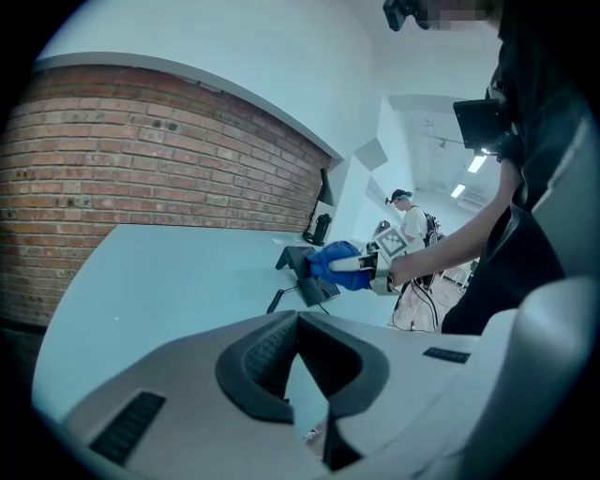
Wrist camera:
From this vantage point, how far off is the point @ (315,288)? 38.0cm
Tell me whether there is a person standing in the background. Yes, there is.
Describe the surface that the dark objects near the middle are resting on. They are on a smooth, pale tabletop.
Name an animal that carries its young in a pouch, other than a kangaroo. A koala carries its young in a pouch.
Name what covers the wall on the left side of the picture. The wall on the left is covered with reddish-brown bricks.
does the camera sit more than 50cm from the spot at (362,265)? no
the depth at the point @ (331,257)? 34.3cm
